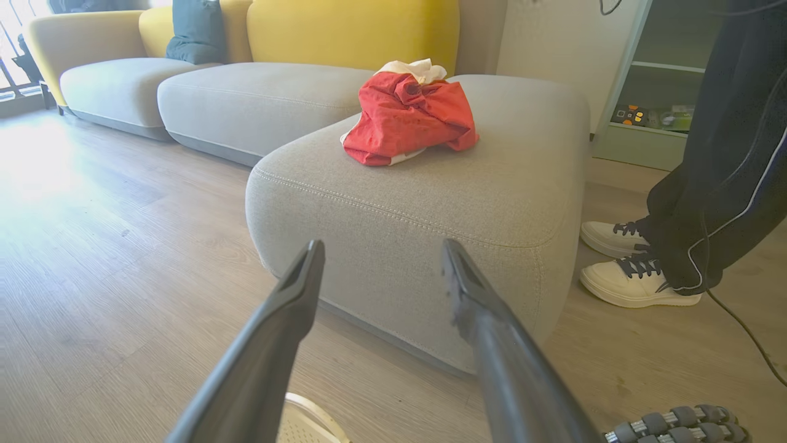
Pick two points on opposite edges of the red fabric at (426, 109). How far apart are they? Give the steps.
Real size ≈ 18.3 cm
Endpoints: (357, 123), (467, 102)
Size in pixels = √((467 − 357)² + (123 − 102)²) = 112 px
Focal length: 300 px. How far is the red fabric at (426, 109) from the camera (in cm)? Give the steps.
Depth = focal length × real size / size in pixels = 300 × 18.3 / 112 = 49.0 cm
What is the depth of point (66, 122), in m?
1.871
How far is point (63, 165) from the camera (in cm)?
134.2
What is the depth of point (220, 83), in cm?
112.1
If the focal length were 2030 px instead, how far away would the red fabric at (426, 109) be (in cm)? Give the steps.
Depth = focal length × real size / size in pixels = 2030 × 18.3 / 112 = 331.7 cm
